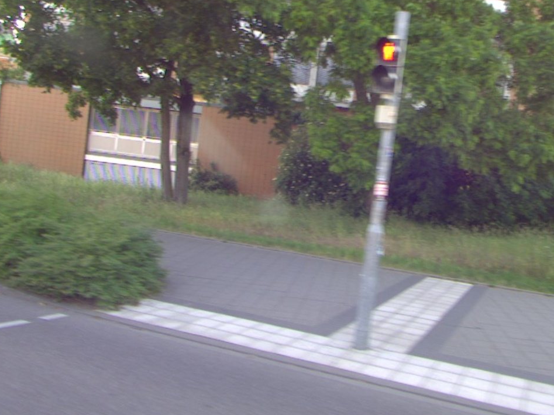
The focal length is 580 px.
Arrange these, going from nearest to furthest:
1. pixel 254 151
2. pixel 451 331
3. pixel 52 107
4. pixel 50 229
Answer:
pixel 451 331
pixel 50 229
pixel 254 151
pixel 52 107

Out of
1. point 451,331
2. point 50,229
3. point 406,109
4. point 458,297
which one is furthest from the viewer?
point 406,109

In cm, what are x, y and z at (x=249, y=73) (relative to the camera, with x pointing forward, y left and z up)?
(1256, 56, 277)

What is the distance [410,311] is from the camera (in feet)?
26.6

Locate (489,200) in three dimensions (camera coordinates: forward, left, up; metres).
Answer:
(19.60, -7.49, 0.23)

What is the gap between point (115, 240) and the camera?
24.0ft

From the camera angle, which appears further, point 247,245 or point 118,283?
point 247,245

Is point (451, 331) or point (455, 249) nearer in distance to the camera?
point (451, 331)

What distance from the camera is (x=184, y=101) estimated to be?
59.8ft

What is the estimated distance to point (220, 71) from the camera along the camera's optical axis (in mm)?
12670

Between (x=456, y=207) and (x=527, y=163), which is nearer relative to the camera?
(x=527, y=163)

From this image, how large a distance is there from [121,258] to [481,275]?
24.6ft

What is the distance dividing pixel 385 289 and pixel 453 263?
3.29 meters

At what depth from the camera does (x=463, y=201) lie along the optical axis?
2008 cm

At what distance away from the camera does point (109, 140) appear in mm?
30358

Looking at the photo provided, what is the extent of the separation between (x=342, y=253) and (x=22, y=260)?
23.6 feet

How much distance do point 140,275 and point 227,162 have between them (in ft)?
70.1

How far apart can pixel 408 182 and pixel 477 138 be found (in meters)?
11.1

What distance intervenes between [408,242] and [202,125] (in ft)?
59.9

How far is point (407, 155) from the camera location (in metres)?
21.3

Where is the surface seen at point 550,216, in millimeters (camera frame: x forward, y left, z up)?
(20026, -9948, -305)

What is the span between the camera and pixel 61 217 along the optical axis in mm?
8136

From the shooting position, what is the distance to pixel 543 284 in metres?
11.0
